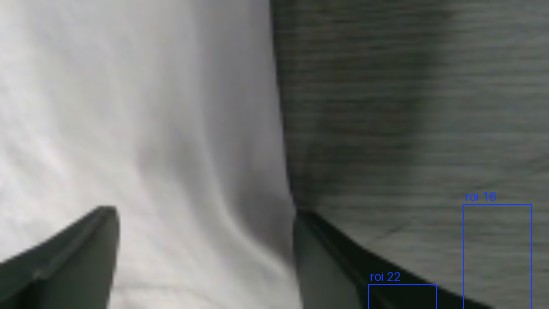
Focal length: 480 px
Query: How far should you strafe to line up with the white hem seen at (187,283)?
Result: left by 7 mm
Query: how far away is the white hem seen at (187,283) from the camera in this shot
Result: 189 mm
